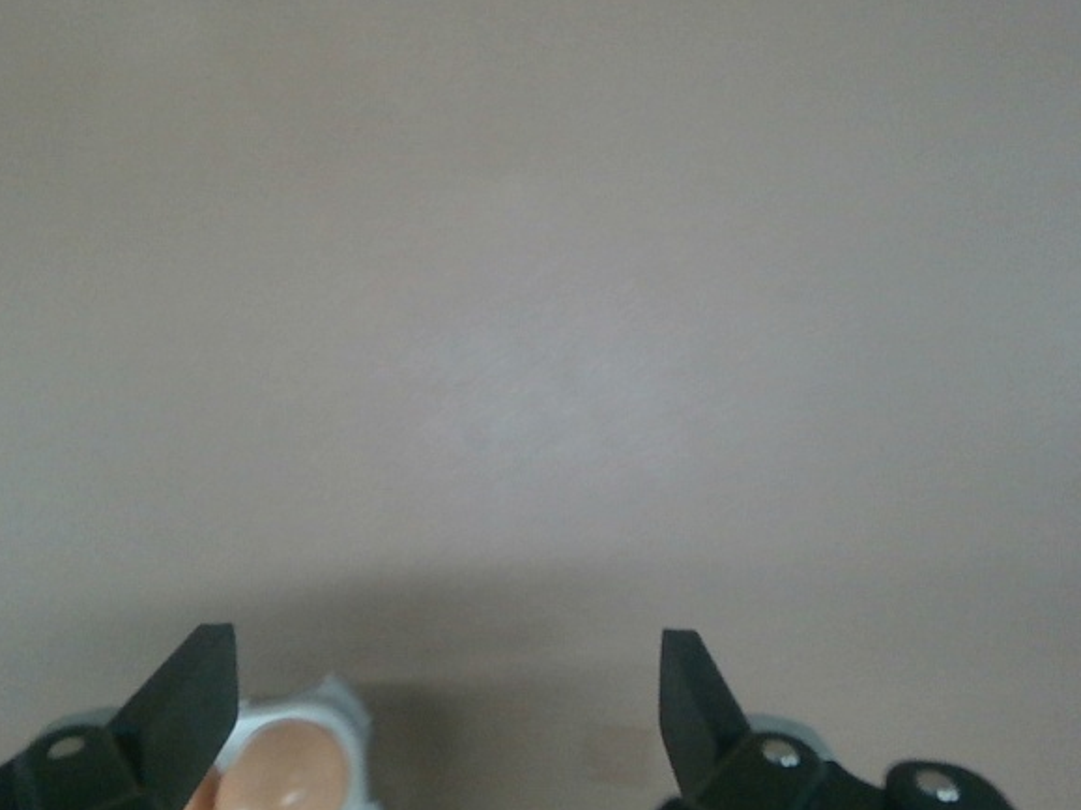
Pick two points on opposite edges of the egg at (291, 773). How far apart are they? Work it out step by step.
Real span ≈ 4.3 cm
Opposite edges: (225, 773), (348, 773)
Apparent span = 348 - 225 = 123 px
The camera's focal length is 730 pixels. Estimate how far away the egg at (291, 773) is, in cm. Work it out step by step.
Depth = focal length × real span / apparent span = 730 × 4.3 / 123 = 25.5 cm
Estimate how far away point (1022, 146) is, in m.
0.34
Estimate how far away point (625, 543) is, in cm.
31.2
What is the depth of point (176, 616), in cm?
30.4
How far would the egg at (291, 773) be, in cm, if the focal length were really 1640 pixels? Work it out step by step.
Depth = focal length × real span / apparent span = 1640 × 4.3 / 123 = 57.3 cm
